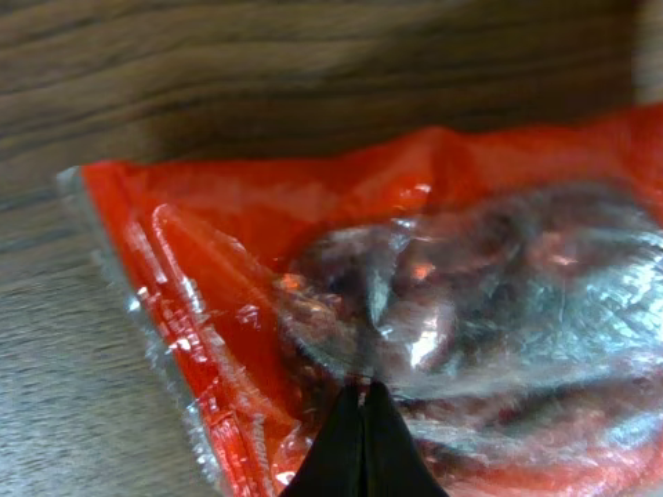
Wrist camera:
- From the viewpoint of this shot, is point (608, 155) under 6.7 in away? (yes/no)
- yes
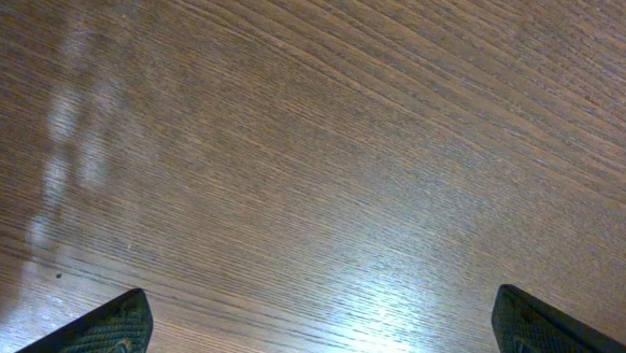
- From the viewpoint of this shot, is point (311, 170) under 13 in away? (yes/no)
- yes
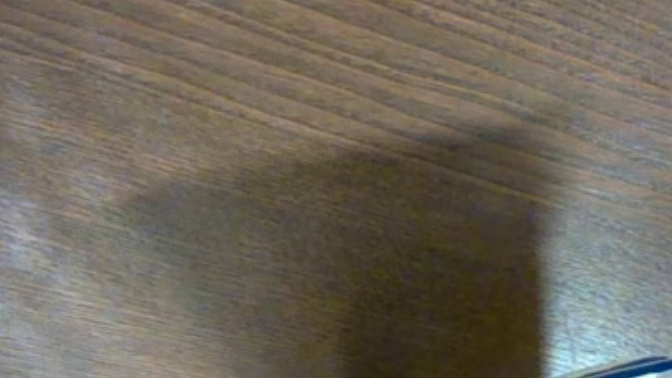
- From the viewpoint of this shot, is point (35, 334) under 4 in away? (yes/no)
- no
